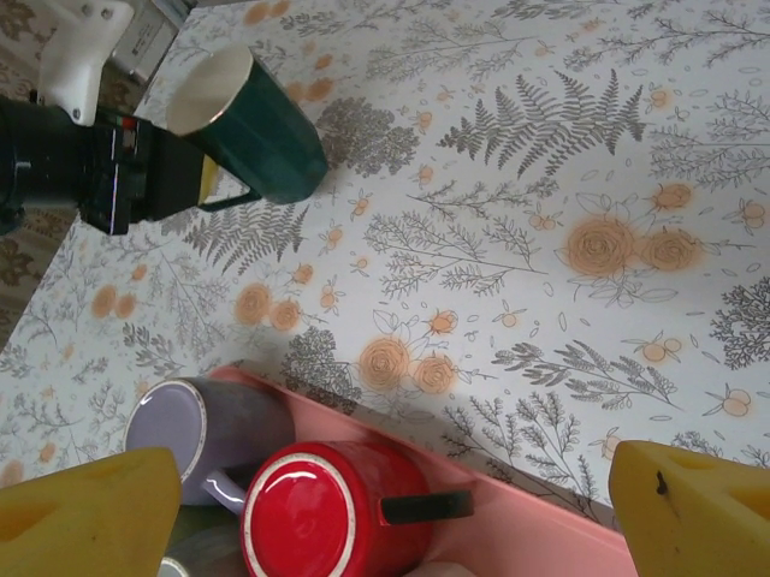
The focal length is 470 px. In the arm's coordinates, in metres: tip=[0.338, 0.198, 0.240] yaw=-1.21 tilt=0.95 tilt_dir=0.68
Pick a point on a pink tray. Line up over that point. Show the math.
Pink tray: pixel (517, 535)
Going straight down, the gripper lands at: (545, 490)
Offset right in the image ≈ -0.018 m
Offset up in the image ≈ -0.023 m
Image right, in the arm's axes = (cos(yaw), sin(yaw)) = (cos(-1.21), sin(-1.21)) = (0.353, -0.936)
Image up, in the arm's axes = (-sin(yaw), cos(yaw)) = (0.936, 0.353)
Move = offset right × image right + offset up × image up = -0.018 × (0.353, -0.936) + (-0.023) × (0.936, 0.353) = (-0.028, 0.009) m
New position = tip + move = (0.338, 0.198) + (-0.028, 0.009) = (0.310, 0.207) m
Distance to move = √((-0.028)² + 0.009²) = 0.029 m
Lined up to begin with (within 0.02 m)? 0.029 ≥ 0.02, so no
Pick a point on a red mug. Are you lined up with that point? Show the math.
Red mug: pixel (341, 510)
Going straight down, the gripper lands at: (545, 490)
Offset right in the image ≈ -0.090 m
Offset up in the image ≈ -0.008 m
Image right, in the arm's axes = (cos(yaw), sin(yaw)) = (cos(-1.21), sin(-1.21)) = (0.353, -0.936)
Image up, in the arm's axes = (-sin(yaw), cos(yaw)) = (0.936, 0.353)
Move = offset right × image right + offset up × image up = -0.090 × (0.353, -0.936) + (-0.008) × (0.936, 0.353) = (-0.039, 0.081) m
New position = tip + move = (0.338, 0.198) + (-0.039, 0.081) = (0.299, 0.279) m
Distance to move = √((-0.039)² + 0.081²) = 0.090 m
Lined up (within 0.02 m)? 0.090 ≥ 0.02, so no
